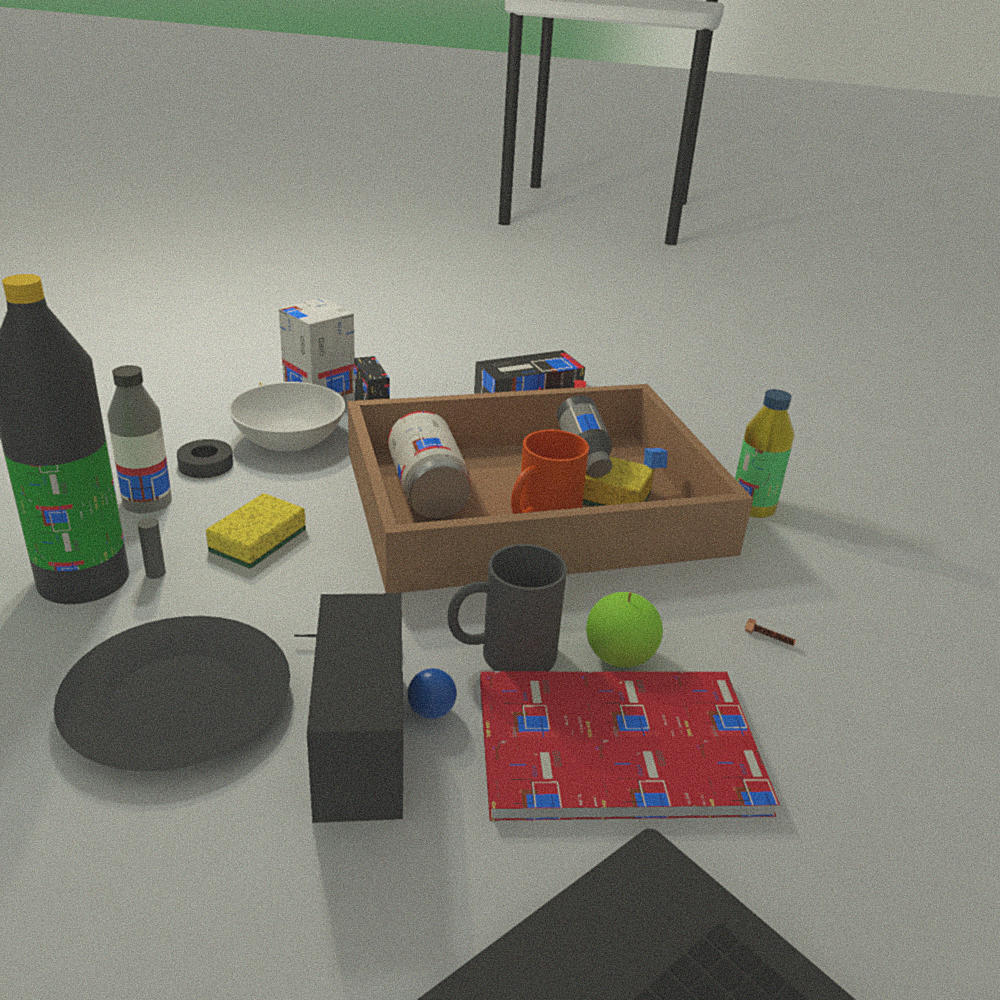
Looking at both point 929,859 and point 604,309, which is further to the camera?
point 604,309

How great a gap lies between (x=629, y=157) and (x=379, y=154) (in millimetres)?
758

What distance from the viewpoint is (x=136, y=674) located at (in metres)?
0.848

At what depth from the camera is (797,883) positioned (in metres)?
0.705

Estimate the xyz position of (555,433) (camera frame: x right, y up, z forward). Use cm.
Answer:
(6.4, 7.6, 109.9)

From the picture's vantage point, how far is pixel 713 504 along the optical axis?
1.025 metres

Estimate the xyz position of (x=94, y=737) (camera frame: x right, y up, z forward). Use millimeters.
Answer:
(-327, -192, 771)

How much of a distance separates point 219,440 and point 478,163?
1.778 metres

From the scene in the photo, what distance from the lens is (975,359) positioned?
1.632m

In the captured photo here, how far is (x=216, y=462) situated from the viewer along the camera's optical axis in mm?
1146

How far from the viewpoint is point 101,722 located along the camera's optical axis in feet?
2.596

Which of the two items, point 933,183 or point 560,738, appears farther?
point 933,183

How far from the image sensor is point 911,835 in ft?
2.458

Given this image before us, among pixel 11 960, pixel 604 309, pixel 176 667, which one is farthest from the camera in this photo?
pixel 604 309

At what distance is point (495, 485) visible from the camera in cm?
116.9

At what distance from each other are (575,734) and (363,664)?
193mm

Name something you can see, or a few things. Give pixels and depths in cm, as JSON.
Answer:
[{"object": "bottle", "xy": [138, 443], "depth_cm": 103.2}, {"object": "box", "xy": [528, 373], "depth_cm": 134.6}]

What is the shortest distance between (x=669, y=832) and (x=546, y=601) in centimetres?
21.5
